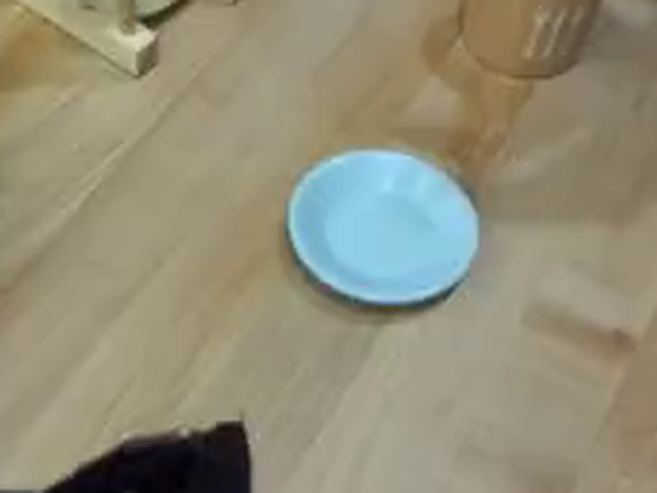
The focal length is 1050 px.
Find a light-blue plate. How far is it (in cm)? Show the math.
Pixel: (381, 209)
Edges: (289, 227), (476, 227)
Size in pixels = 476 - 289 = 187 px
True size ~ 7.8 cm
Depth = focal length * true size / size in pixels = 1050 * 7.8 / 187 = 43.8 cm
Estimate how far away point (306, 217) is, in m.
0.44
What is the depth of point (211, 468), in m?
0.16
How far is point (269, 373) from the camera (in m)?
0.41
